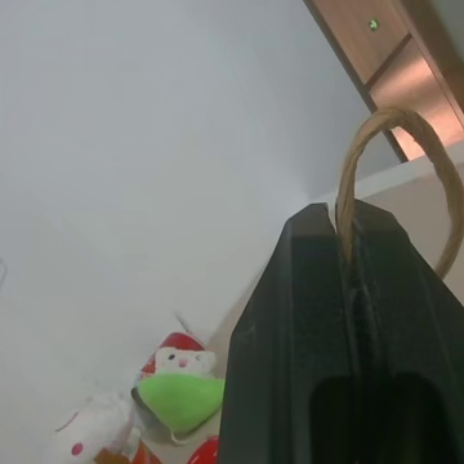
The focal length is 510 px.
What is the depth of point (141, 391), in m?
0.53
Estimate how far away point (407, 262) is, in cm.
7.1
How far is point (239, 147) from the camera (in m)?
0.87
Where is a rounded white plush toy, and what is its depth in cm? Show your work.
Location: (89, 440)
Endpoints: (51, 442), (122, 447)
Size in pixels = √((122 − 51)² + (447 − 442)²) = 71 px
Physical size ≈ 5.8 cm
Distance = focal length × physical size / size in pixels = 510 × 5.8 / 71 = 41.7 cm
